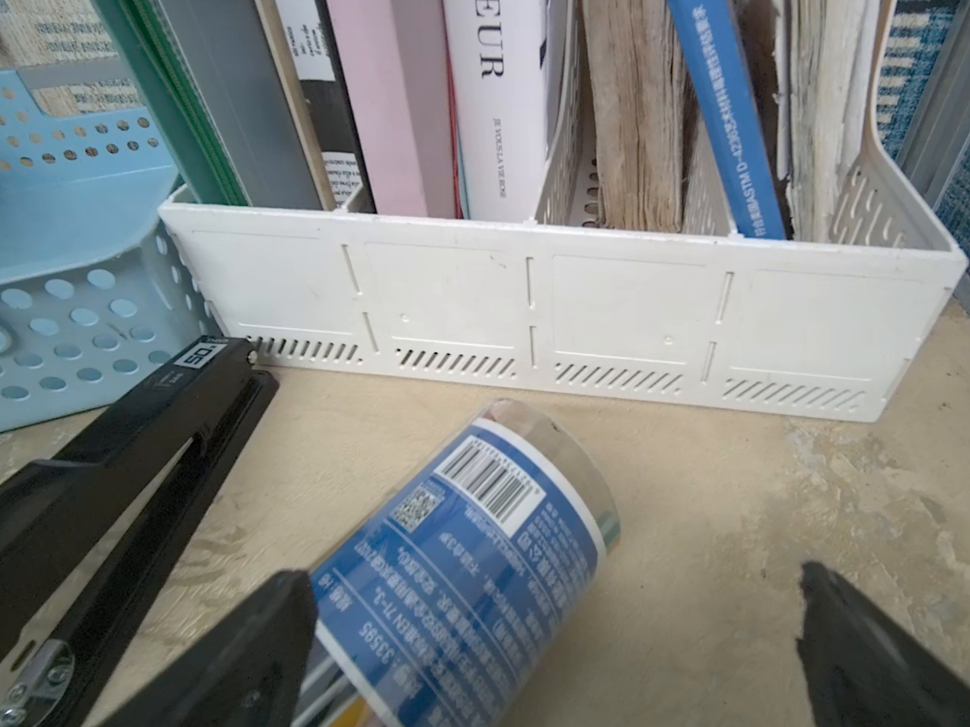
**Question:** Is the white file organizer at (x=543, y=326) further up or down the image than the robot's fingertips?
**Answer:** up

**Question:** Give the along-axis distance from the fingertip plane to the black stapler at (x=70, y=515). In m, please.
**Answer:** 0.055 metres

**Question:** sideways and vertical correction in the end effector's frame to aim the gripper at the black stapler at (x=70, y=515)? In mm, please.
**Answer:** 155 millimetres left, 39 millimetres down

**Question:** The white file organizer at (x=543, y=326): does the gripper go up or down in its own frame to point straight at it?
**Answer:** down

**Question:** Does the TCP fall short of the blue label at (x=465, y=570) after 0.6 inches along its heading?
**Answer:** yes

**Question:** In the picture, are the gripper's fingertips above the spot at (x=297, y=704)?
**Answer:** yes

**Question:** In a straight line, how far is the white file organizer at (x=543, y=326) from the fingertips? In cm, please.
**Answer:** 14.6 centimetres

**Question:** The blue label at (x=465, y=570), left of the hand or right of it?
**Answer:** left

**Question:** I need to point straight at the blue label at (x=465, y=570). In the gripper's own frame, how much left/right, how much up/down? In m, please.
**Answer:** 0.024 metres left, 0.029 metres down

